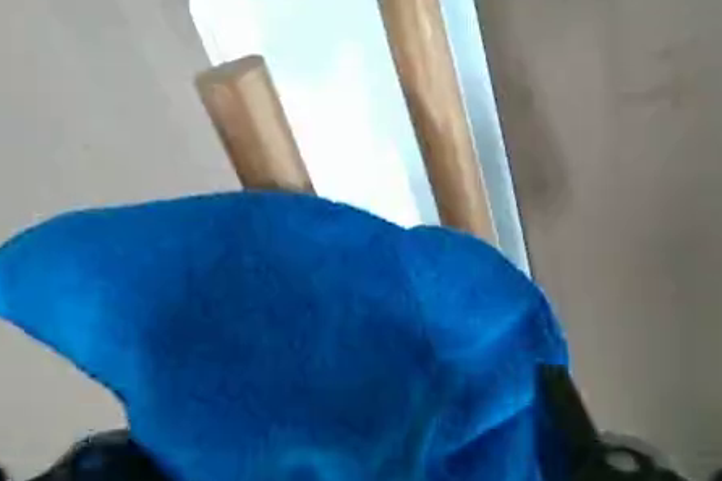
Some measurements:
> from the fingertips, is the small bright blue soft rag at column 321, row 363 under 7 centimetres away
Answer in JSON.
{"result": true}
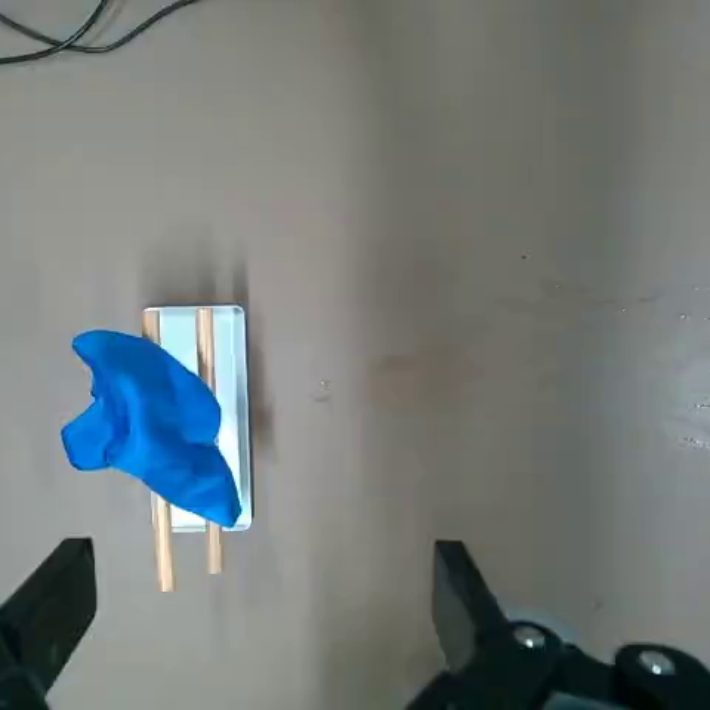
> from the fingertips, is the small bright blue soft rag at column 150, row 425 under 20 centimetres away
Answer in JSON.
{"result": false}
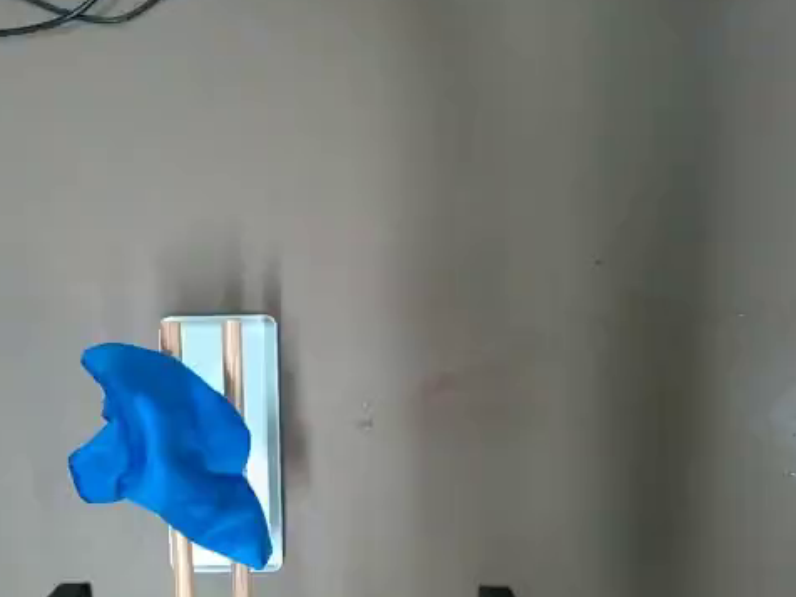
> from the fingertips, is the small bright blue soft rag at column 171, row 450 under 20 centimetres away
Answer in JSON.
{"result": false}
